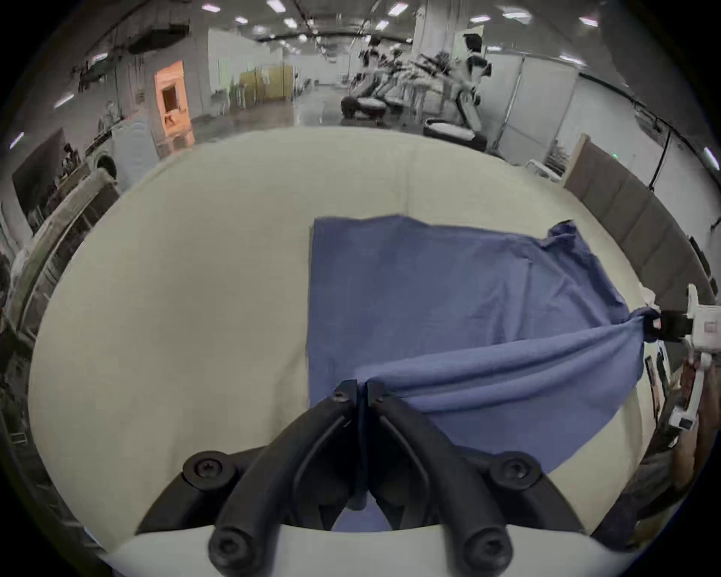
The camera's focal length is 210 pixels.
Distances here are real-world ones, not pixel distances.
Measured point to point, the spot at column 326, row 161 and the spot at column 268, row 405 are 428 mm apart.
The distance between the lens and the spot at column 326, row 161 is 384 mm.
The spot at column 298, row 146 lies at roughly 453 mm from the camera.
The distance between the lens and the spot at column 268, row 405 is 132 mm.
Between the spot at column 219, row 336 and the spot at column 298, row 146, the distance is 504 mm.
